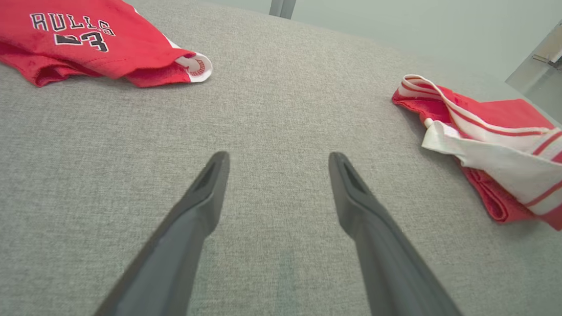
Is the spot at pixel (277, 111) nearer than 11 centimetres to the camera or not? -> No.
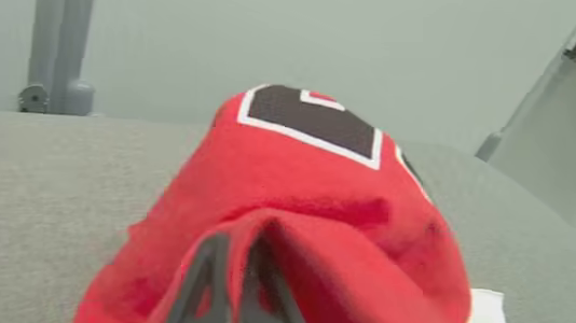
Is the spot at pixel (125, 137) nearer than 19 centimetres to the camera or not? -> No.
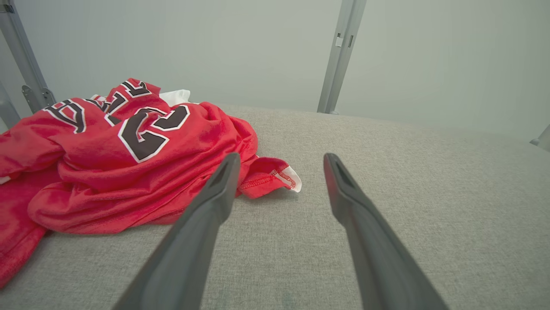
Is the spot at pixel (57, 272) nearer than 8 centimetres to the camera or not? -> No.
